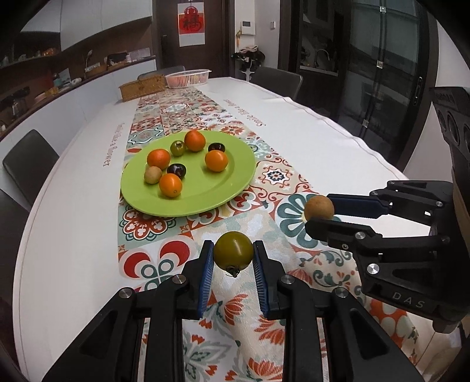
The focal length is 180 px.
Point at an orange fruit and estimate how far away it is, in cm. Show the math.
Pixel: (216, 159)
Opposite edges: (204, 161), (228, 161)
Size in the image = 228 - 204 = 24 px
Actual size ≈ 3.5 cm
Depth = focal length * actual size / size in the image = 180 * 3.5 / 24 = 26.2 cm
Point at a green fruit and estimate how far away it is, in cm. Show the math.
Pixel: (232, 248)
Opposite edges: (217, 241), (249, 263)
Size in the image = sqrt((249 - 217)^2 + (263 - 241)^2) = 39 px
Actual size ≈ 2.5 cm
Depth = focal length * actual size / size in the image = 180 * 2.5 / 39 = 11.5 cm
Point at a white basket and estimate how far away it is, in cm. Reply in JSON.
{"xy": [180, 80], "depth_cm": 75.7}
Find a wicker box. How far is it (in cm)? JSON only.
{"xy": [131, 90], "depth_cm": 72.8}
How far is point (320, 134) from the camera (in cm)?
39.9
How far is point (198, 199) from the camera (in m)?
0.23
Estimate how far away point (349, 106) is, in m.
1.08
